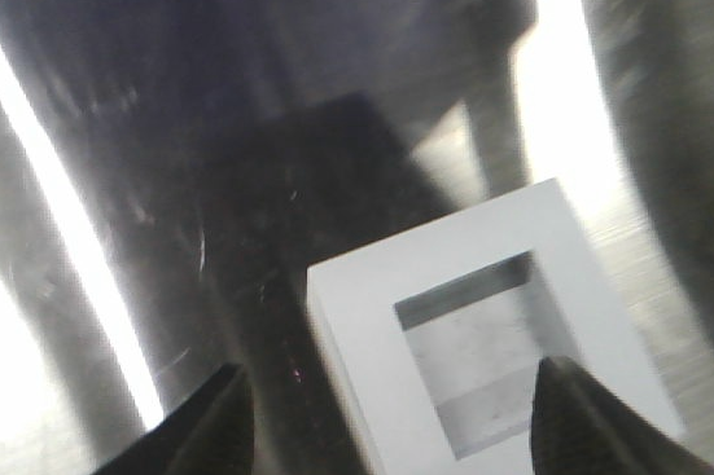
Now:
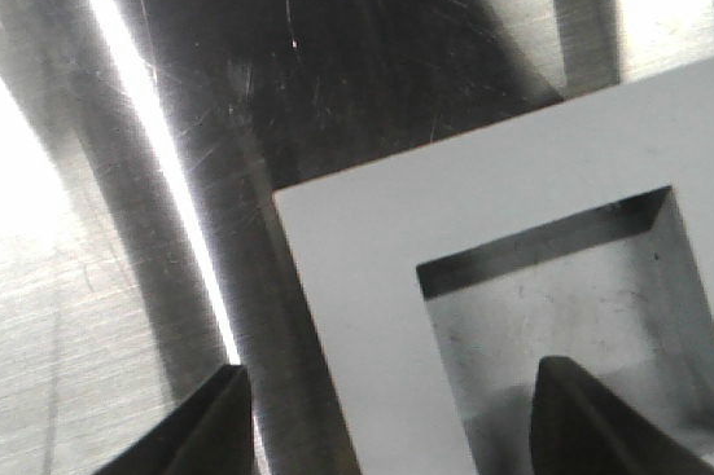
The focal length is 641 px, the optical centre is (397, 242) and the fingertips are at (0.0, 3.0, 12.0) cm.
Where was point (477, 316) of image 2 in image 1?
[433, 340]
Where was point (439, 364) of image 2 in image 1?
[416, 369]
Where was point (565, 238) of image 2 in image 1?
[479, 289]
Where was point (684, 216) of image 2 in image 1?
[544, 268]
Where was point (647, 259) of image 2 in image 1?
[528, 299]
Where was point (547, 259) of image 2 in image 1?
[470, 303]
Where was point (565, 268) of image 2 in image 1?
[482, 307]
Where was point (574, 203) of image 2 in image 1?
[478, 263]
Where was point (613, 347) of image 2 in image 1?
[517, 354]
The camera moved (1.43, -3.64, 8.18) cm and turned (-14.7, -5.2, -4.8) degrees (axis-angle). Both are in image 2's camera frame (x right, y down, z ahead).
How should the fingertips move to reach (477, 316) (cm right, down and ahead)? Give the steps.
In image 1: (433, 340)
Lens distortion: small
Corrected for the turn = (433, 340) rotated by (14.7, 5.2, 4.8) degrees = (490, 180)
Disparity in y = 180 - 316 = -136 px
Pixels from centre = 180 - 242 = -62 px
Depth = (focal length · move down - pixels from centre · move ahead) / disparity = (641 · (-3.64) - (-62) · 8.18) / (-136) = (-2333.24 - (-507.16)) / (-136) = -1826.08 / (-136) = 13.4 cm
Right of the camera = (x - centre x) · depth / focal length = (477 - 397) · 13.4 / 641 = 1.7 cm
Down from the camera = (y - centre y) · depth / focal length = (316 - 242) · 13.4 / 641 = 1.5 cm
Offset = (right, down, depth) - fingertips = (1.7, 1.5, 13.4) - (0.0, 3.0, 12.0) = (1.7, -1.5, 1.4) cm
Would closing now pinch that exact spot? no
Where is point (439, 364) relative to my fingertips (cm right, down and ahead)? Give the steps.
In image 1: (416, 369)
Lens distortion: small
Corrected for the turn = (416, 369) rotated by (14.7, 5.2, 4.8) degrees = (470, 207)
Disparity in y = 207 - 364 = -157 px
Pixels from centre = 207 - 242 = -35 px
Depth = (focal length · move down - pixels from centre · move ahead) / disparity = (641 · (-3.64) - (-35) · 8.18) / (-157) = (-2333.24 - (-286.3)) / (-157) = -2046.94 / (-157) = 13.0 cm
Right of the camera = (x - centre x) · depth / focal length = (439 - 397) · 13.0 / 641 = 0.9 cm
Down from the camera = (y - centre y) · depth / focal length = (364 - 242) · 13.0 / 641 = 2.5 cm
Offset = (right, down, depth) - fingertips = (0.9, 2.5, 13.0) - (0.0, 3.0, 12.0) = (0.9, -0.5, 1.0) cm
Would closing now pinch that exact spot? maybe
